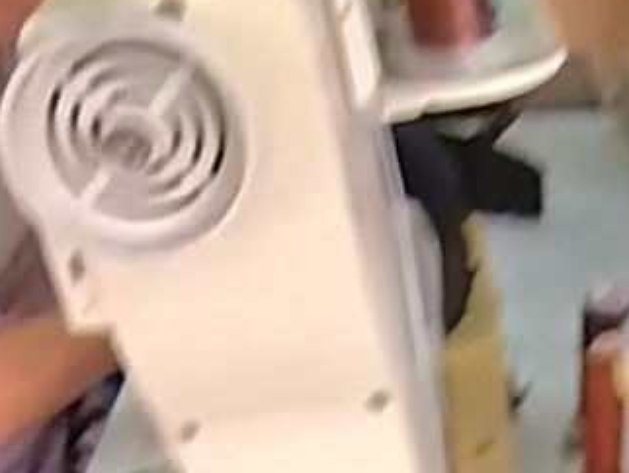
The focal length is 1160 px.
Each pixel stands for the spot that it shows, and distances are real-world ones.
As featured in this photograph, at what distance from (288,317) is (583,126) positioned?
3.626ft

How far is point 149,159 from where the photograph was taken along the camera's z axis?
51.3 cm

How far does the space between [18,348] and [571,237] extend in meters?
0.51

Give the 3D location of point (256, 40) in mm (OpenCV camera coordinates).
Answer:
(-27, -91, 541)

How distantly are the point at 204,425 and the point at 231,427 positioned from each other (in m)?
0.01

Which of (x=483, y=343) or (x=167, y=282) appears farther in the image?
(x=483, y=343)

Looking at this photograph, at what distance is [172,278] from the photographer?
54.7cm

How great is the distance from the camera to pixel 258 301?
0.57m

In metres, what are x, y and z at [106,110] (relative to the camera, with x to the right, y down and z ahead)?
(-0.090, -0.055, 0.513)

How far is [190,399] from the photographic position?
24.13 inches

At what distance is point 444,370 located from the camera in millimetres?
933

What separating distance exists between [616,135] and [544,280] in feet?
1.94

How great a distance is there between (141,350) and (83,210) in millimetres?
85

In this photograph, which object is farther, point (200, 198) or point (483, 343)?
point (483, 343)

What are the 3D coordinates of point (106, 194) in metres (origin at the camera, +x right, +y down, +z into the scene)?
(-0.093, -0.019, 0.531)

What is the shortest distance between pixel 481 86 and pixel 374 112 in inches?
2.88

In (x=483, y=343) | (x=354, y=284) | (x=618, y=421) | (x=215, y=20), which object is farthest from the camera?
(x=483, y=343)

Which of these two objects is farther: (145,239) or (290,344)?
(290,344)

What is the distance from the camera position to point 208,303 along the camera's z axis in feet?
1.85

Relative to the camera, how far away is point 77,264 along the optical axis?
0.56 m

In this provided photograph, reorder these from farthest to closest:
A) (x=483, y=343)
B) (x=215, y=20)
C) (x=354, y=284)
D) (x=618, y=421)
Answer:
(x=483, y=343) → (x=618, y=421) → (x=354, y=284) → (x=215, y=20)

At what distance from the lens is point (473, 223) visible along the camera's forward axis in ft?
3.82

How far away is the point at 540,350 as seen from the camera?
103.2cm
